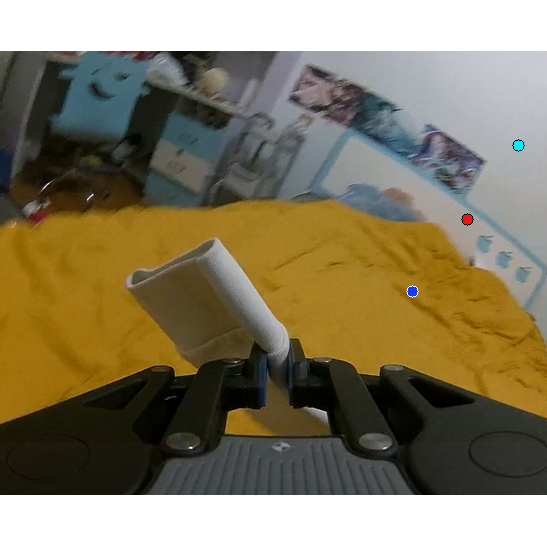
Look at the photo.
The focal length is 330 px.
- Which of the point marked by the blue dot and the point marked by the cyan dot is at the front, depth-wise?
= point marked by the blue dot
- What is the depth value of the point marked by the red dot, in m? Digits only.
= 1.65
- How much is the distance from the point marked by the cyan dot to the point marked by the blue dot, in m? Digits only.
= 1.32
